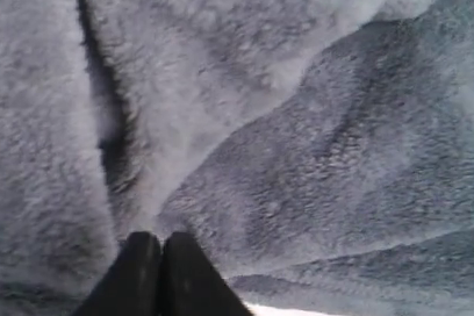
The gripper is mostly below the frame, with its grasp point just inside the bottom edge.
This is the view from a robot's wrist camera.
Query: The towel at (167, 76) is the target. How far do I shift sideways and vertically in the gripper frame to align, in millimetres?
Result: 3 millimetres right, 37 millimetres up
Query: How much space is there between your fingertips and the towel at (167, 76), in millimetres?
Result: Approx. 61 millimetres
